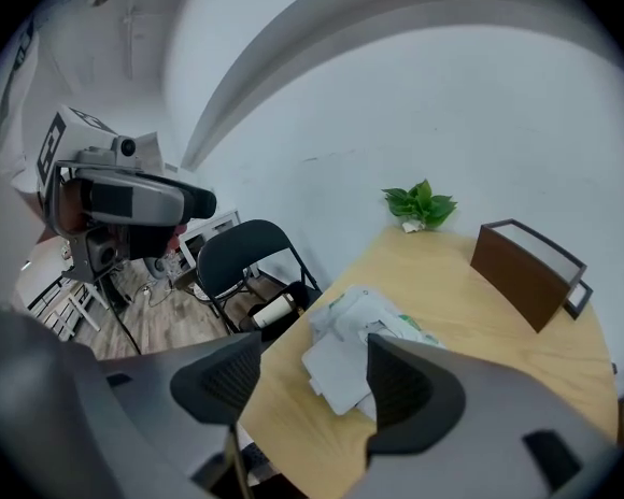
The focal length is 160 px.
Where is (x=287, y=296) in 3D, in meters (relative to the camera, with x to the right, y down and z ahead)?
(-0.108, 0.208, 0.703)

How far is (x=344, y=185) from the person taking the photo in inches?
23.78

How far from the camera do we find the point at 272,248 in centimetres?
78.0

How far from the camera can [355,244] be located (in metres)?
0.702

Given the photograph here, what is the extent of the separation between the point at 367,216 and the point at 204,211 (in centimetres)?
57.3

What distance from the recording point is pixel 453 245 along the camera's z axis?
357 mm

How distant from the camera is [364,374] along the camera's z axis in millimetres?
147

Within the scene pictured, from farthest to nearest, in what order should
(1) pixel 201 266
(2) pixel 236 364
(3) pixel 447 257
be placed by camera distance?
(1) pixel 201 266
(3) pixel 447 257
(2) pixel 236 364

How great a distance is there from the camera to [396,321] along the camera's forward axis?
0.586 ft

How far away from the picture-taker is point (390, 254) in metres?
0.396

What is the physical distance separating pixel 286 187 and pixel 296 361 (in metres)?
0.805

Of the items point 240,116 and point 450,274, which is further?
point 240,116

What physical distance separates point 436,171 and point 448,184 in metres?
0.049

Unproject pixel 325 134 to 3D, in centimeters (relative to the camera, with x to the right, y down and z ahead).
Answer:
(5.2, -43.5, 54.9)

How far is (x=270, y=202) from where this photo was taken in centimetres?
100.6

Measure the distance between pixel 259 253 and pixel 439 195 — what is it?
0.727 meters

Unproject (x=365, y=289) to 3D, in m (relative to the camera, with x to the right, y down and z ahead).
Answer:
(0.082, 0.062, 0.239)

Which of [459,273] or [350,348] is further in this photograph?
[459,273]

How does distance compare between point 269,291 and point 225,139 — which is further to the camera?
point 269,291

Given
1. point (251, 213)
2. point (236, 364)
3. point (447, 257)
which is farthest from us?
point (251, 213)

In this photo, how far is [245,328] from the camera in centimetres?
66.9

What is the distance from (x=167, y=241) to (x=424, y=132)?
58.8cm

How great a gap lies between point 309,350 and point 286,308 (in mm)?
504
